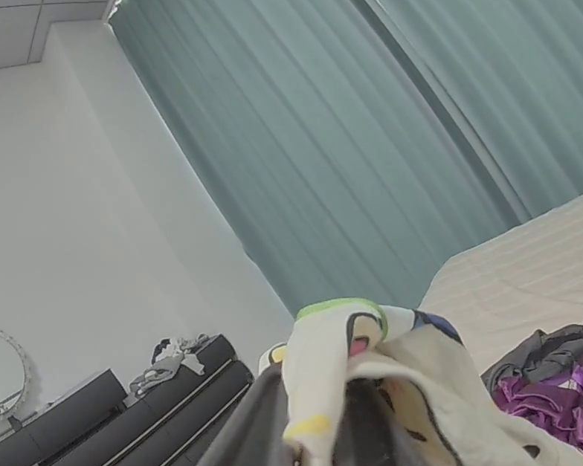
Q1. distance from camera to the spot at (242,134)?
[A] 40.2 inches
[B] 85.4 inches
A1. [B]

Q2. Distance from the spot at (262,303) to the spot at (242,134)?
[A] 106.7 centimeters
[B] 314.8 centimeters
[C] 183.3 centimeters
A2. [A]

